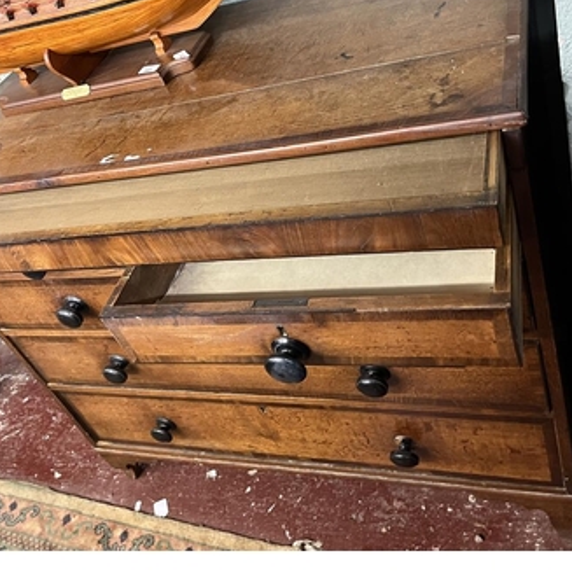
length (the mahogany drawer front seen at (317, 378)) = 0.86 m
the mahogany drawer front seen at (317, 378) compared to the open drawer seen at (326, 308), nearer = the open drawer
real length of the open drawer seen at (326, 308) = 0.58 m
